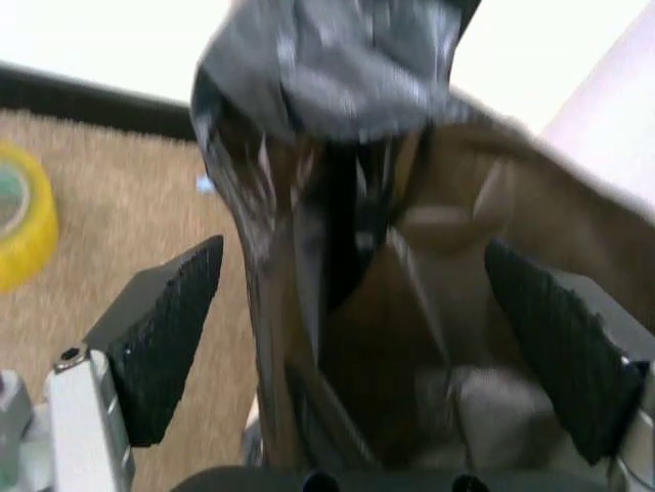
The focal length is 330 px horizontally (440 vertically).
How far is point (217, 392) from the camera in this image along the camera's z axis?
36.5 cm

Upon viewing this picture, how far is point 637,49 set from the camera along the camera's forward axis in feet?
1.773

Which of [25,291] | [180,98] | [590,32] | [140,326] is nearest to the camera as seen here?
[140,326]

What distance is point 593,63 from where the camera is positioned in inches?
22.37

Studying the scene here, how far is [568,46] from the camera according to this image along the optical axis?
53.1cm

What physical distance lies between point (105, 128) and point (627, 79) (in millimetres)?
810

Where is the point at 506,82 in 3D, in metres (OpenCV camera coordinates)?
(0.302, -0.207, 0.547)

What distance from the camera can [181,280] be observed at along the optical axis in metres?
0.094

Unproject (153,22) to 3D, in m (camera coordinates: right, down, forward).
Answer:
(-0.191, -0.191, 0.369)

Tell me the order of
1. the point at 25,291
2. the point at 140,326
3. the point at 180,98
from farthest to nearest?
the point at 180,98 → the point at 25,291 → the point at 140,326

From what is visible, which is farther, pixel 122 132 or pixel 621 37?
pixel 621 37

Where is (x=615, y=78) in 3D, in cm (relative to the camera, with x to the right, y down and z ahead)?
(49.9, -21.9, 56.4)

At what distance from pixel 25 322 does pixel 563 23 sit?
0.756m

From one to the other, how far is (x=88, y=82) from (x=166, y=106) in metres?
0.085

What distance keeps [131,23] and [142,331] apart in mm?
392

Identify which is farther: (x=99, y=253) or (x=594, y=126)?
(x=594, y=126)

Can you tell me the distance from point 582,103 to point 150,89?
28.31 inches

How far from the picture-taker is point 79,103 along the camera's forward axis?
0.405 meters

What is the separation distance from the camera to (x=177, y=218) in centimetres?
44.6

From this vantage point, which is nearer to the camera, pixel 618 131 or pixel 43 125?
pixel 43 125

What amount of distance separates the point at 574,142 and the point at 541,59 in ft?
0.525

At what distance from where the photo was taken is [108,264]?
15.25 inches

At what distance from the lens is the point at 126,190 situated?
1.409 ft
